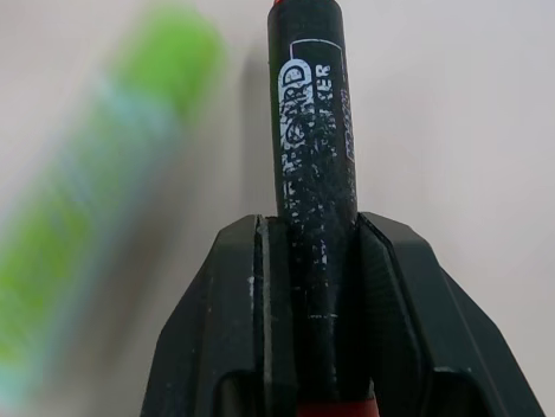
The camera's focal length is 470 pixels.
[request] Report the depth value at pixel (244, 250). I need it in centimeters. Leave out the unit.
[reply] 7.2
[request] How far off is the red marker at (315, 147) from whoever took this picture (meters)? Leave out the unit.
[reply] 0.091
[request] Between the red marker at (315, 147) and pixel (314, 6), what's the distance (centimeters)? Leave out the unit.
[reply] 3.5
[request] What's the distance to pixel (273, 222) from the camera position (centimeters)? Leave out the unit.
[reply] 8.5
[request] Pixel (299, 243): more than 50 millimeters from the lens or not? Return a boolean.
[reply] True
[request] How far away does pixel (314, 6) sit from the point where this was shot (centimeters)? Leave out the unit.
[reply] 10.2
